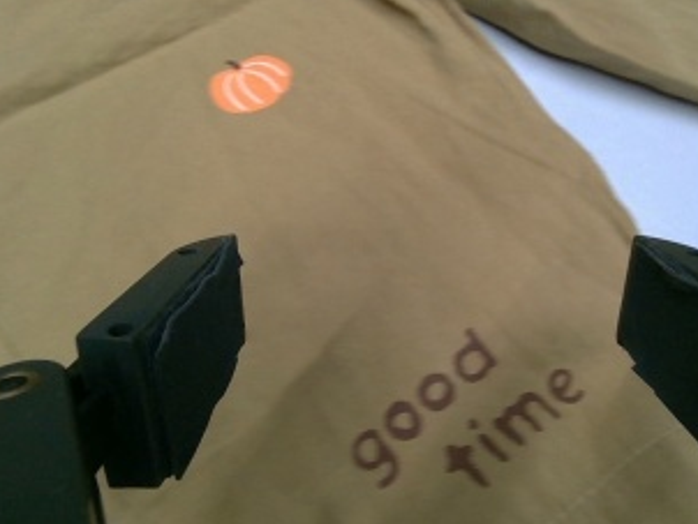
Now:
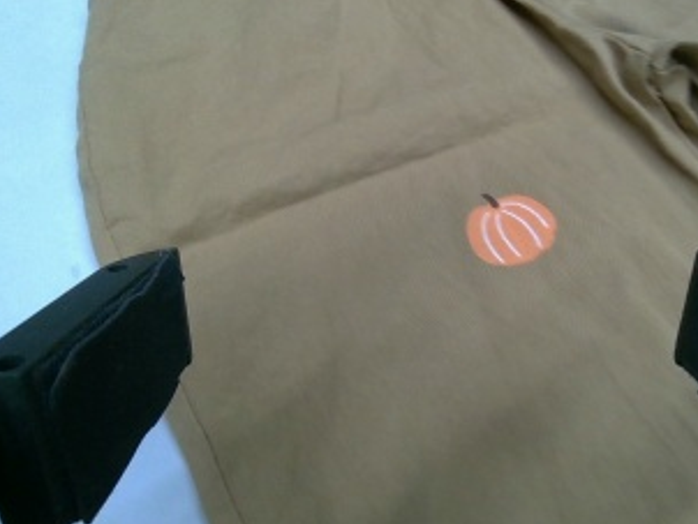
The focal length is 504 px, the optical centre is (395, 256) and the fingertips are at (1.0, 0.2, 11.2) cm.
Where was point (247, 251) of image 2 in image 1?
[2, 143]
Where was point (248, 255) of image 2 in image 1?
[3, 146]
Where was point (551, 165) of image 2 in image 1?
[288, 27]
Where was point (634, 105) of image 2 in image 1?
out of view
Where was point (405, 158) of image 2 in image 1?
[151, 43]
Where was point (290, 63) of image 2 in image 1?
out of view
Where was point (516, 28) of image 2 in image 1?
out of view
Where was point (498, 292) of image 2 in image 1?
[242, 133]
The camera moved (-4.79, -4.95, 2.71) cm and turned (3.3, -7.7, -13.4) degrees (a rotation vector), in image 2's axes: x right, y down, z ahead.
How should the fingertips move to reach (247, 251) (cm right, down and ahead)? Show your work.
In image 1: (2, 143)
Lens distortion: small
Without the rotation = (2, 143) rotated by (-3.3, 7.7, 13.4) degrees = (134, 109)
Disparity in y = 109 - 251 = -142 px
Pixels from centre = 109 - 256 = -147 px
Depth = (focal length * move down - pixels from centre * move ahead) / disparity = (504 * (-4.95) - (-147) * 2.71) / (-142) = (-2494.8 - (-398.37)) / (-142) = -2096.43 / (-142) = 14.8 cm
Right of the camera = (x - centre x) * depth / focal length = (247 - 395) * 14.8 / 504 = -4.3 cm
Down from the camera = (y - centre y) * depth / focal length = (251 - 256) * 14.8 / 504 = -0.1 cm
From the fingertips = (right, down, depth) - fingertips = (-4.3, -0.1, 14.8) - (1.0, 0.2, 11.2) = (-5.3, -0.3, 3.6) cm
If I closed now, would that point be between the fingertips? no
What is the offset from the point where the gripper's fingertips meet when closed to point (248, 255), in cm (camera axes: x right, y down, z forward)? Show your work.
In image 1: (3, 146)
Lens distortion: small
Without the rotation = (3, 146) rotated by (-3.3, 7.7, 13.4) degrees = (134, 112)
Disparity in y = 112 - 255 = -143 px
Pixels from centre = 112 - 256 = -144 px
Depth = (focal length * move down - pixels from centre * move ahead) / disparity = (504 * (-4.95) - (-144) * 2.71) / (-143) = (-2494.8 - (-390.24)) / (-143) = -2104.56 / (-143) = 14.7 cm
Right of the camera = (x - centre x) * depth / focal length = (248 - 395) * 14.7 / 504 = -4.3 cm
Down from the camera = (y - centre y) * depth / focal length = (255 - 256) * 14.7 / 504 = 0.0 cm
From the fingertips = (right, down, depth) - fingertips = (-4.3, 0.0, 14.7) - (1.0, 0.2, 11.2) = (-5.3, -0.2, 3.5) cm
If I closed now, would that point be between the fingertips? no
